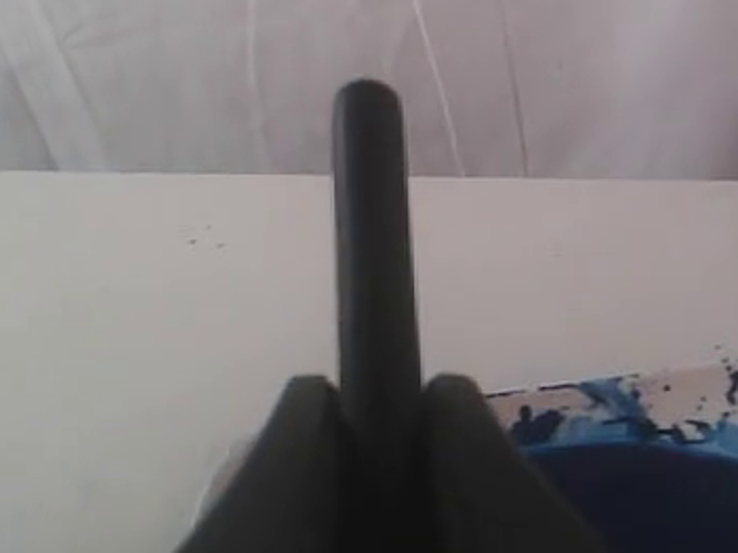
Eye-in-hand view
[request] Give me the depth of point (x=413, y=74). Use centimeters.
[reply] 66.3 centimeters
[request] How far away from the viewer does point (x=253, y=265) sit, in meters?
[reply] 0.539 meters
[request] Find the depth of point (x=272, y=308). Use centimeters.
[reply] 50.0 centimeters
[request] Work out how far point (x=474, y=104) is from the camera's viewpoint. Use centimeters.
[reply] 65.4 centimeters
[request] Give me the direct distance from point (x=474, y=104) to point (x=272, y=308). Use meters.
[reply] 0.229 meters
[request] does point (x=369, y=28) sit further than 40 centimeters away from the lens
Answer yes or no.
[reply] Yes
